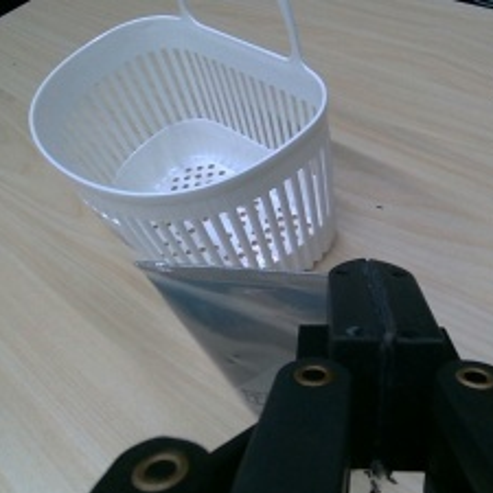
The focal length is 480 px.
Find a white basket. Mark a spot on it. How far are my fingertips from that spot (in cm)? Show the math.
Where the fingertips would meet: pixel (356, 290), depth ≈ 11.2 cm
White basket: pixel (178, 115), depth ≈ 33.0 cm
Forward = object depth − fingertip depth = 33.0 − 11.2 = 21.8 cm
Right of the fingertips ≈ -10.6 cm
Down from the fingertips ≈ -10.9 cm
Straight-line distance = √(forward² + right² + down²) = √(21.8² + (-10.6)² + (-10.9)²) = 26.6 cm
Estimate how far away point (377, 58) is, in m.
0.406
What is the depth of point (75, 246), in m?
0.322
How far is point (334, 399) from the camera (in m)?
0.067
